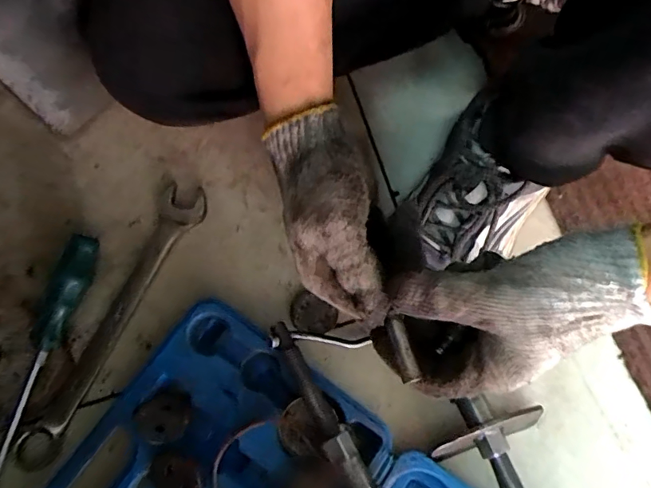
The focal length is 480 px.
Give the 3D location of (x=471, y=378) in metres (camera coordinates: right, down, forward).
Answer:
(0.083, 0.076, 0.271)

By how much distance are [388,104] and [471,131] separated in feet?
0.455

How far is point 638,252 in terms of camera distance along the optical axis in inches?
9.58

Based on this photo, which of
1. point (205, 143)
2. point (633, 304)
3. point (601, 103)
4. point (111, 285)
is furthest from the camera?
point (205, 143)

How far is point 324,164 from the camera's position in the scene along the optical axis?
0.289 meters

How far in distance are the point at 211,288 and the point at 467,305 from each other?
10.07 inches

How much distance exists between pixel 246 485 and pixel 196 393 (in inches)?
3.12

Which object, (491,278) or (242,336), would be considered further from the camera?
(242,336)

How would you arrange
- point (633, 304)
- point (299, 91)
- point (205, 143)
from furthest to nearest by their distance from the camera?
point (205, 143) → point (299, 91) → point (633, 304)

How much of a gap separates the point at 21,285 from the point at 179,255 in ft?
0.436

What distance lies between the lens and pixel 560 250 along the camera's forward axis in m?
0.261

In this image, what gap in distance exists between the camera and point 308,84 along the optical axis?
306 millimetres

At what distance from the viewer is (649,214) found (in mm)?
452

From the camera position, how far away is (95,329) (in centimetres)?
42.2

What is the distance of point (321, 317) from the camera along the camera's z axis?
0.422 meters

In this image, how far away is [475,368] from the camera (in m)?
0.271

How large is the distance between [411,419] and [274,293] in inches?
6.40

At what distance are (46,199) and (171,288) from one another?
145mm

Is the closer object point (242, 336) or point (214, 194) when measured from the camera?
point (242, 336)

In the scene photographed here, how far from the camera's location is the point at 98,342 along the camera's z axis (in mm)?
412

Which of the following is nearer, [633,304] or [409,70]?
[633,304]

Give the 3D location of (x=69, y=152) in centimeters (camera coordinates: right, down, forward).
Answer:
(-24.1, -8.6, 46.5)

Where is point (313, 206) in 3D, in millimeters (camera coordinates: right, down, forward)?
(-7, -22, 279)
